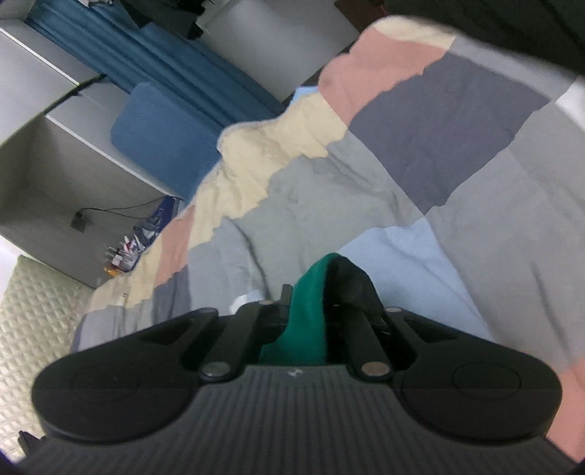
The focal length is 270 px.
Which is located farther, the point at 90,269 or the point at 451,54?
the point at 90,269

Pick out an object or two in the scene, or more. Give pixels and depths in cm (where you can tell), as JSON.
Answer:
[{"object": "grey cabinet", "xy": [55, 175]}, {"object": "blue cushion", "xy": [160, 135], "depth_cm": 110.8}, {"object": "black cable", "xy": [109, 210]}]

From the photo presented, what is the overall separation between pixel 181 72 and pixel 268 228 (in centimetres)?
170.3

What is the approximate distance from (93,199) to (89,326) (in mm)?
837

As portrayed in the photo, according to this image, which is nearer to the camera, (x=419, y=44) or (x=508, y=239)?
(x=508, y=239)

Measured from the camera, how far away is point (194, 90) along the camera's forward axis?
1.539 m

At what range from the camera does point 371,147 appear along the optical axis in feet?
0.879

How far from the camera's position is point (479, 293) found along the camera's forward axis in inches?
5.70

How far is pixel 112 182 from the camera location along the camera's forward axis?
3.748 feet

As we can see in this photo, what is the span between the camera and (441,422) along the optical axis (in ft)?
0.117

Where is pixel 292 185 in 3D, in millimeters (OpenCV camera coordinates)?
(-6, -50, 311)

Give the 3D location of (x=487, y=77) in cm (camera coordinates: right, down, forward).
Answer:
(19.4, -15.4, 19.4)

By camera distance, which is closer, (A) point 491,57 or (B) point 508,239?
(B) point 508,239

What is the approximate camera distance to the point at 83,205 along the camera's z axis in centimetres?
115.0

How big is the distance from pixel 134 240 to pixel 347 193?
135.3 centimetres

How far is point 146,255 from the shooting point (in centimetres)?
71.2

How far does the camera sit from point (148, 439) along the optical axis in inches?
1.25

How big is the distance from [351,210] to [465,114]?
0.146m
